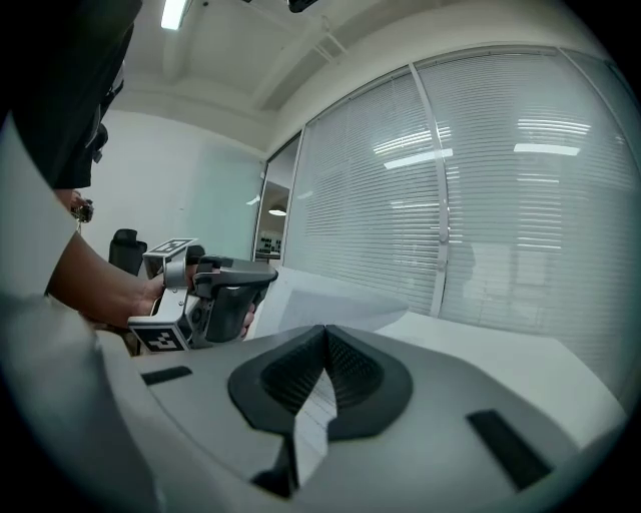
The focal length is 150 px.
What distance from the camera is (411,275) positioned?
546 millimetres

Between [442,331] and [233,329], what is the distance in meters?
0.52

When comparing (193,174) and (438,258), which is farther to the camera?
(193,174)

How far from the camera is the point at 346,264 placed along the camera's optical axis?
78.0 cm

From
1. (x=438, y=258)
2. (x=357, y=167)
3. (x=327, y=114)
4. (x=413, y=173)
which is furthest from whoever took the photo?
(x=327, y=114)

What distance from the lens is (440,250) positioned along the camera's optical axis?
18.47 inches

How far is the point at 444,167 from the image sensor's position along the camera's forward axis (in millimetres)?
455

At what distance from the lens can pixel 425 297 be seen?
496 millimetres

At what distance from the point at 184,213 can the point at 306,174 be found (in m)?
1.34

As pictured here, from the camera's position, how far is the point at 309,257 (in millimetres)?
980

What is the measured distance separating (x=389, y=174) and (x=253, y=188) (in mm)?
1649

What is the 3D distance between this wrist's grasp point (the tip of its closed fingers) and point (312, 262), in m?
0.85

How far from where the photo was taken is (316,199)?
3.220 ft

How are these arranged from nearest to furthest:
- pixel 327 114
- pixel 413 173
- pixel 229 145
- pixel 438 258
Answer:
pixel 438 258, pixel 413 173, pixel 327 114, pixel 229 145

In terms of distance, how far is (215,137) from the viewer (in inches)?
50.97

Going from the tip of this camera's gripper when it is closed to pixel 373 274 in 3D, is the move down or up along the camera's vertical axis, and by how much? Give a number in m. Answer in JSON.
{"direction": "down", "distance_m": 0.044}

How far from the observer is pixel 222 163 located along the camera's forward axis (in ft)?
4.63

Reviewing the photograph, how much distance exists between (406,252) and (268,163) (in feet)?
6.43

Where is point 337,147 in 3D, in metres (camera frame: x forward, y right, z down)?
(0.889, 0.092, -0.701)

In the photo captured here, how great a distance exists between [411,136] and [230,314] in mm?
904

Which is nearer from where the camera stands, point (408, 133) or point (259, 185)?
point (408, 133)

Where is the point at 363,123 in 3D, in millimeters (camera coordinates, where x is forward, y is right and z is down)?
(751, 246, -798)

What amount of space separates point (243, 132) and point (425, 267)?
2368mm

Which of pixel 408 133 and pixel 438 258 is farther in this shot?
pixel 408 133

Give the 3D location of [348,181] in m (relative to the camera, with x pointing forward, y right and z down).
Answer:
(0.811, 0.142, -0.406)

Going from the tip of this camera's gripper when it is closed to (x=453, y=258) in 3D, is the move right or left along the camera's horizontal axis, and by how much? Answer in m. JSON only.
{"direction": "right", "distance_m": 0.463}

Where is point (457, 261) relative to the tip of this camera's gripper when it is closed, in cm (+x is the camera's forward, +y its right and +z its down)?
(31.8, 47.3, -2.4)
